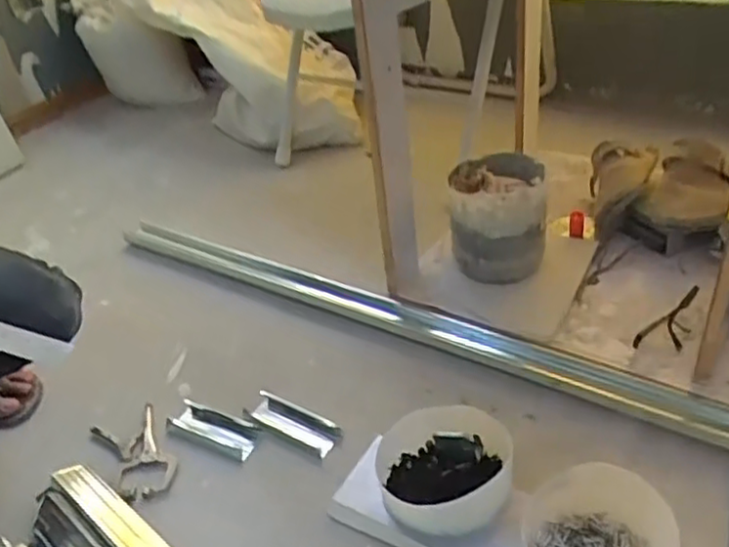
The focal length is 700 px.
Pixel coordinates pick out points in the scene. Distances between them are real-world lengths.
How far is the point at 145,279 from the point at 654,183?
0.927m

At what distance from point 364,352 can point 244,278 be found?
0.293 m

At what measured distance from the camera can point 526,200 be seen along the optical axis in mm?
1036

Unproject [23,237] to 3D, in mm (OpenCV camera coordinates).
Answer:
(-792, -83, 1620)

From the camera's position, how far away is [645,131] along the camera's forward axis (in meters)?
1.980

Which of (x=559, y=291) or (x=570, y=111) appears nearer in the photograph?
(x=559, y=291)

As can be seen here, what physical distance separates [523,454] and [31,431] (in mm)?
708

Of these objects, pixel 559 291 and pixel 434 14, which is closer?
pixel 559 291

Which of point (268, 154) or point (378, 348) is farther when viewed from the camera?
point (268, 154)

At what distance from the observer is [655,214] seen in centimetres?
104.3

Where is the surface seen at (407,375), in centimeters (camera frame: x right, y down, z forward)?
(6.2, 15.0, 102.1)

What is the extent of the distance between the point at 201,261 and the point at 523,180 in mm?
609

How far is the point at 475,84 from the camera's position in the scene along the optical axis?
1629 mm

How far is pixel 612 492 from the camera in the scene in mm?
737

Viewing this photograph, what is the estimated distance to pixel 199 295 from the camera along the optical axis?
1.284 m

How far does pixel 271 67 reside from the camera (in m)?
1.883

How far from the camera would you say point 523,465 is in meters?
0.836

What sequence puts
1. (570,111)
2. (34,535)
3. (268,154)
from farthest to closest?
(570,111), (268,154), (34,535)

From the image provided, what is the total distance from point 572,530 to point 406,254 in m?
0.487

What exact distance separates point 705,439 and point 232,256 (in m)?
0.823

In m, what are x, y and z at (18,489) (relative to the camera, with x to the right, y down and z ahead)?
(-0.458, 0.286, 0.921)

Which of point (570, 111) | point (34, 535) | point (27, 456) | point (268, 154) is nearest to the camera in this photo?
point (34, 535)

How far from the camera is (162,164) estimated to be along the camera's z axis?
178.8cm
